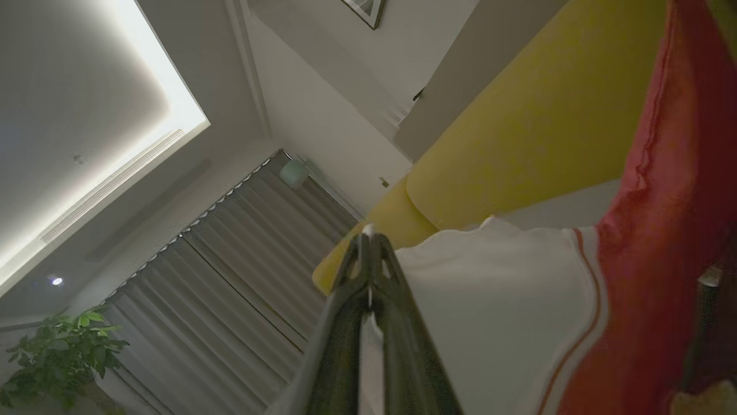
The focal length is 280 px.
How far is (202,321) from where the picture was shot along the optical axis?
2.970 metres

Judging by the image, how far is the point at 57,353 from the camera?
1886 millimetres

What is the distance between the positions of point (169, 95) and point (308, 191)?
169.6 cm

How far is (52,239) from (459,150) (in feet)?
9.977

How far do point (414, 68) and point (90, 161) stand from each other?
242.1 centimetres

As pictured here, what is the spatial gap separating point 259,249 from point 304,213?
25.84 inches

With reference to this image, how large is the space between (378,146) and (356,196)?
1.055 m

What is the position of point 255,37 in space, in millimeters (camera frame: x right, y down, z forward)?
(-790, -1283, 1949)

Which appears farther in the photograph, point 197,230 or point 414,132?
point 197,230

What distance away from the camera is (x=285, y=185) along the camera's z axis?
345.7 centimetres

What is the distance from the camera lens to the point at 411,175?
56.75 inches

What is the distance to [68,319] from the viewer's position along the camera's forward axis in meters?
2.178

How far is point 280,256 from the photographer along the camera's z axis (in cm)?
327.3

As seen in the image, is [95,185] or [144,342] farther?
[144,342]

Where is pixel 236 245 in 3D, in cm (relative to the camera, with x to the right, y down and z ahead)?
(-150.2, 30.3, 319.8)

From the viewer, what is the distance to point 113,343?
217.9 centimetres

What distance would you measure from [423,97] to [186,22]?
1.644 meters

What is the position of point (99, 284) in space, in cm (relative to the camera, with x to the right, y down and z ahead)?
(-278.6, 67.8, 280.4)

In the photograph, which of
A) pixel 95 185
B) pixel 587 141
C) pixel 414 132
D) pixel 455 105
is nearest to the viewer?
pixel 587 141

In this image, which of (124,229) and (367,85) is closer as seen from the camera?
(367,85)

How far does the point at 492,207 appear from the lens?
1016 mm

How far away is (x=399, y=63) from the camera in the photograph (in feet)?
5.275

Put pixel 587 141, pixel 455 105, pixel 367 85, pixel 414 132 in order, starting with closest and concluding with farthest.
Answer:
pixel 587 141 < pixel 455 105 < pixel 414 132 < pixel 367 85
